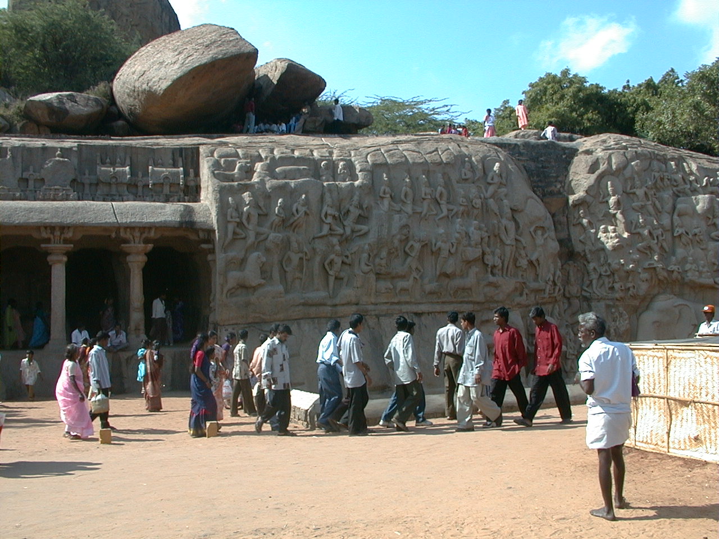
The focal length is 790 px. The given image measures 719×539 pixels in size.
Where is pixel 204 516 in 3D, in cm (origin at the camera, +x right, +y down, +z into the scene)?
(-111, 177, 562)

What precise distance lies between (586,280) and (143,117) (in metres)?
11.5

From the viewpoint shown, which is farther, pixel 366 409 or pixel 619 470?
pixel 366 409

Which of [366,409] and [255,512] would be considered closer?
[255,512]

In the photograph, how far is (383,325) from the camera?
16.6m

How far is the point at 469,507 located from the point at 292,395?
617 cm

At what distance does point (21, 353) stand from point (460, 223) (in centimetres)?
933

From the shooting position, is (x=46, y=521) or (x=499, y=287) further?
(x=499, y=287)

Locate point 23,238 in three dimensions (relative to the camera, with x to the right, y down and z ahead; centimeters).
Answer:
(-668, -61, 1567)

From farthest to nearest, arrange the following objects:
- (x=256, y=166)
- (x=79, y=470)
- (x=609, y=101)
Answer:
(x=609, y=101)
(x=256, y=166)
(x=79, y=470)

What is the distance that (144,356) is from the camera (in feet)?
41.8

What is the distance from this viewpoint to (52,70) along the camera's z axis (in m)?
24.7

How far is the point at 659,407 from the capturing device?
7.27m

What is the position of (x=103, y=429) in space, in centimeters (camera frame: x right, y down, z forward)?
(-311, 194, 956)

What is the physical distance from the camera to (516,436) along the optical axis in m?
8.63

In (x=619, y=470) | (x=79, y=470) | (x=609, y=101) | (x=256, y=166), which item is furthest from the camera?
(x=609, y=101)

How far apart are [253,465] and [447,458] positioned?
1.85m

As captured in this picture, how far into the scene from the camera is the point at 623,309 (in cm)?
1902

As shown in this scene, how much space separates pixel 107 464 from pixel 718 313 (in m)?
16.8

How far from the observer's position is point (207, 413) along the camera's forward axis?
969cm

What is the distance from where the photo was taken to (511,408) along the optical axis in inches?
434

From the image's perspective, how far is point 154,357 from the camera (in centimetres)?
1219

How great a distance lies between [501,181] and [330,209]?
14.4 feet
